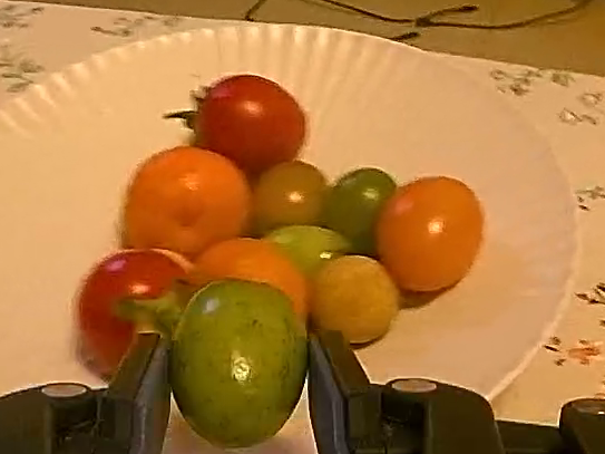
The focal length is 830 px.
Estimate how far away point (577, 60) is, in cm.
99.3
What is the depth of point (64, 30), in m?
0.434
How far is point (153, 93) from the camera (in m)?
0.327
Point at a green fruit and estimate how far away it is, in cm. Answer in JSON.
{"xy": [240, 360], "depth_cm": 13.5}
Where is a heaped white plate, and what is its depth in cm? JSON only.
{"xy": [510, 116], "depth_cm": 28.4}
